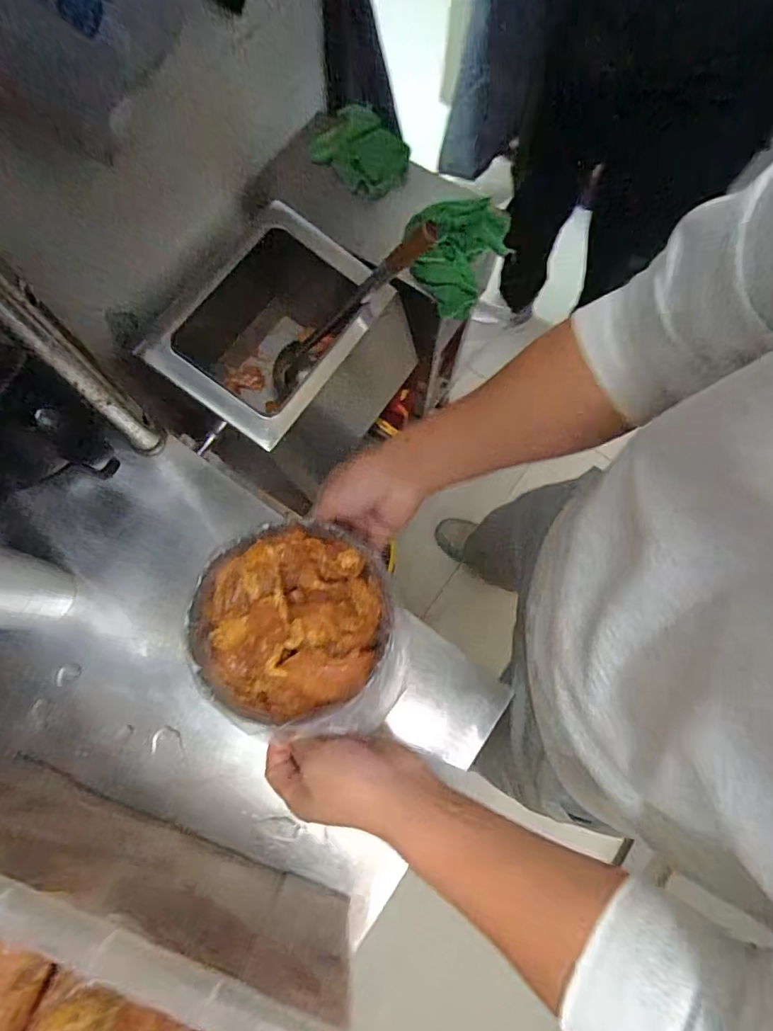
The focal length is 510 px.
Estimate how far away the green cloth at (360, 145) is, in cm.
88.0
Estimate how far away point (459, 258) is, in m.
0.81
